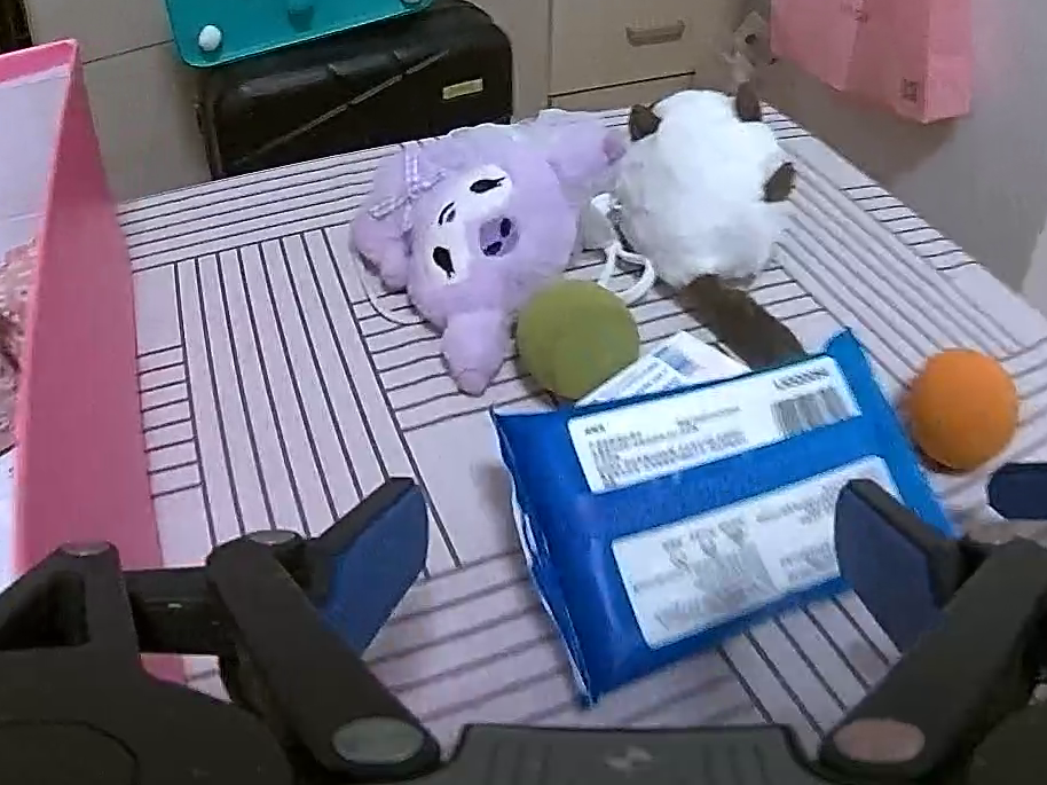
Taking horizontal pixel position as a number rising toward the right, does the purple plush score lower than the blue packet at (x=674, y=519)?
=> Yes
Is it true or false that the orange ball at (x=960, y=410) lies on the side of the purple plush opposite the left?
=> True
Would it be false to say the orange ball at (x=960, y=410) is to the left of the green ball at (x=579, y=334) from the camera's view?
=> Yes
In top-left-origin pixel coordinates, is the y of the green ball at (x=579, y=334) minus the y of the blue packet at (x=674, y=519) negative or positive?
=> Negative
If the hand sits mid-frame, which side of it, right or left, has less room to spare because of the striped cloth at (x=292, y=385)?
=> Left
